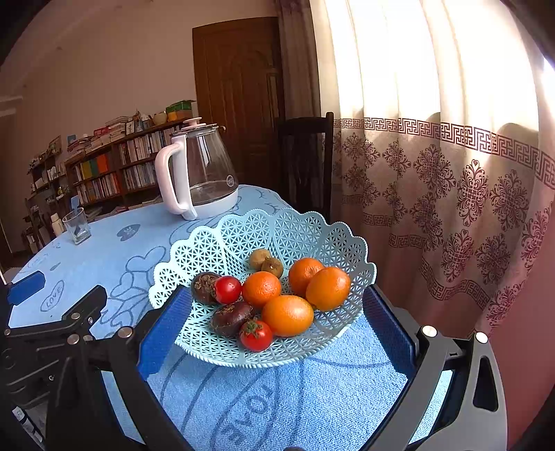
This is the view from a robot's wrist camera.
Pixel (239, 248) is 1.6 centimeters above the table.
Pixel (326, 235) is 3.6 centimeters above the table.
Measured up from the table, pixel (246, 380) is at 0.0 centimeters.
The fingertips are 7.6 centimeters off the table.
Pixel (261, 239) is 2.0 centimeters above the table.
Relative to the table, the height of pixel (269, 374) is 0.0 centimeters.
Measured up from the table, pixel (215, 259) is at 1.6 centimeters.
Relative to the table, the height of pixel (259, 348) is 2.0 centimeters.
